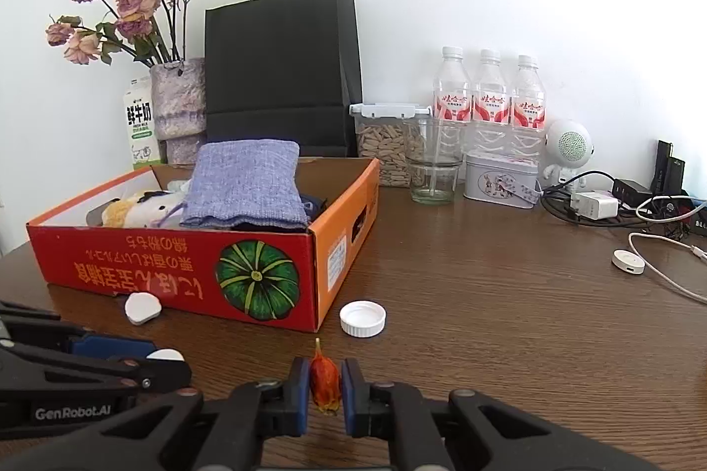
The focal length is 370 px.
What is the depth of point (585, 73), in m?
0.437
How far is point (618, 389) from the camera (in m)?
0.170
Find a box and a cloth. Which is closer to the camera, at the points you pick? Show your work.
Box: at (485, 167), depth: about 46.5 cm
Cloth: at (242, 181), depth: about 27.9 cm
Comparison: 27.9 < 46.5
Closer to the camera: cloth
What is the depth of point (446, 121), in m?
0.513
